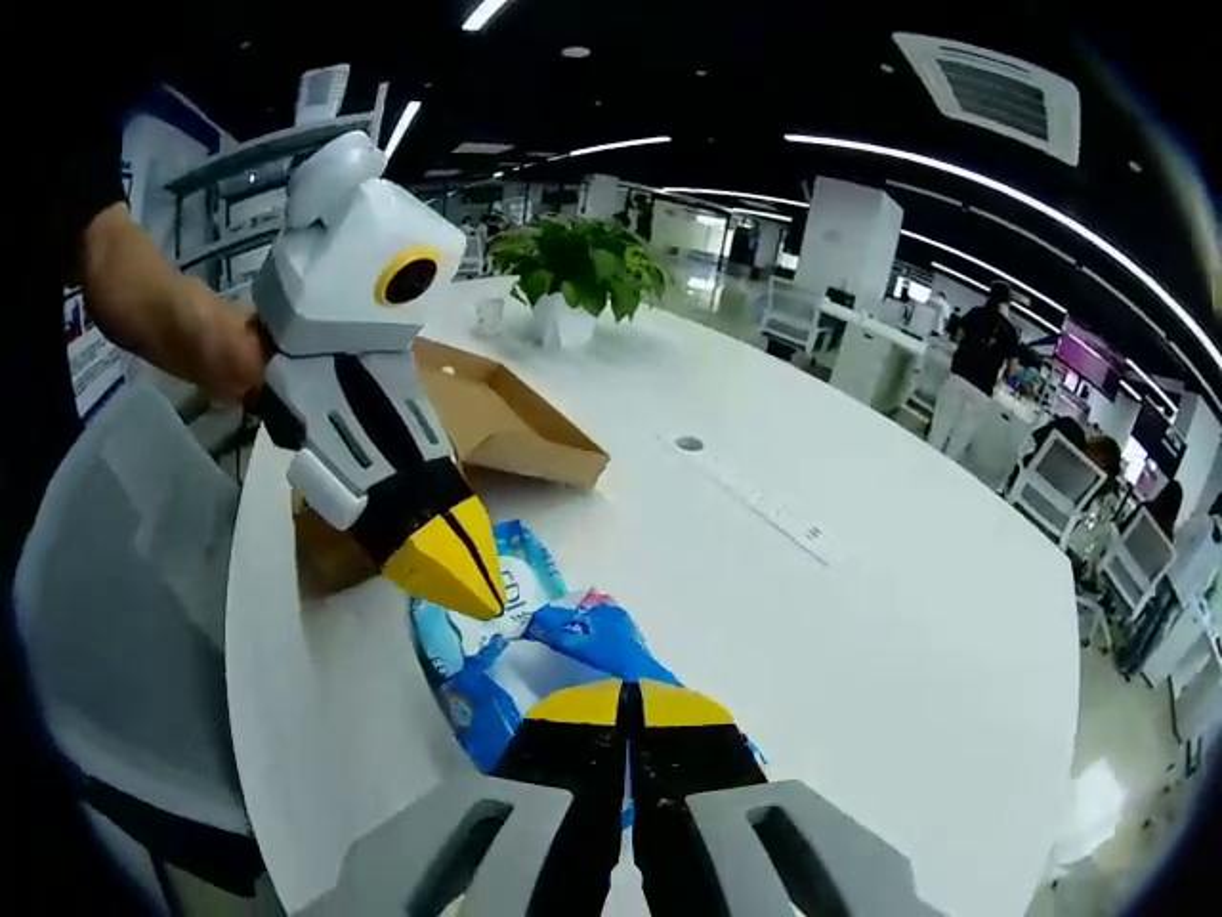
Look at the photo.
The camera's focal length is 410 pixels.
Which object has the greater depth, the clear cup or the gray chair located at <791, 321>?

Looks like the gray chair.

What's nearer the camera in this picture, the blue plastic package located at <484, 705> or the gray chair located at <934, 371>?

Looks like the blue plastic package.

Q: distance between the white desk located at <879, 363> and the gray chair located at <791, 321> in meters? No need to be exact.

Roughly 0.81 meters.

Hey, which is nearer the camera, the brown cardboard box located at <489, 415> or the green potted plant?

The brown cardboard box is closest.

